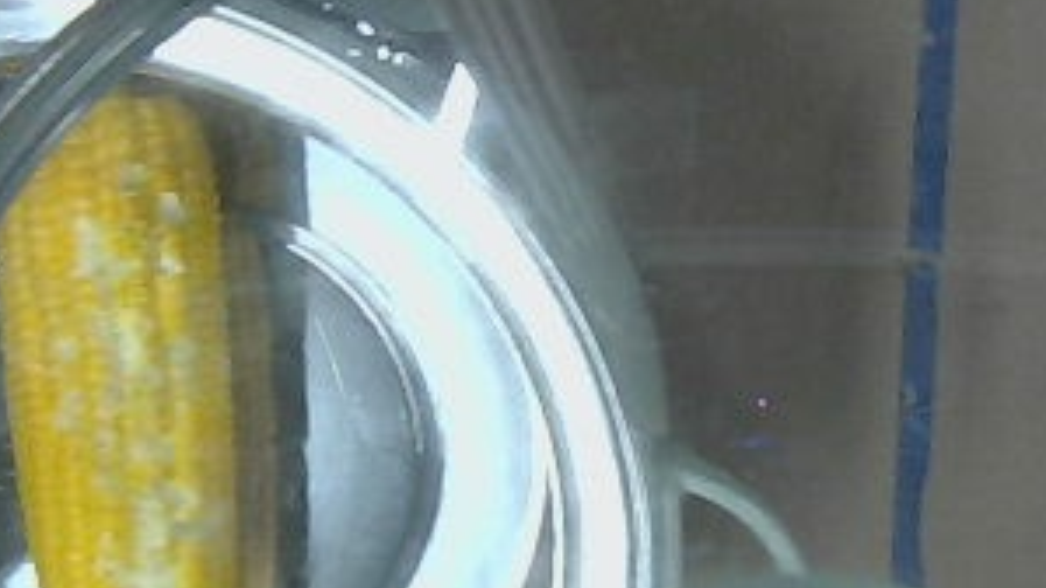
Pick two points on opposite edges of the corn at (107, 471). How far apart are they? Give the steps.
True size ≈ 4.7 cm
Edges: (18, 477), (234, 463)
Apparent size = sqrt((234 - 18)^2 + (477 - 463)^2) = 216 px
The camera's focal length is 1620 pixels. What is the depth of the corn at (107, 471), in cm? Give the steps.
Distance from the camera = focal length * true size / apparent size = 1620 * 4.7 / 216 = 35.2 cm
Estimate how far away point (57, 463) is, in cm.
36.3
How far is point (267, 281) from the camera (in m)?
0.399
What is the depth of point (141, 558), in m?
0.368
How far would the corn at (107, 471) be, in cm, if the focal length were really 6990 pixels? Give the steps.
Distance from the camera = focal length * true size / apparent size = 6990 * 4.7 / 216 = 152.1 cm
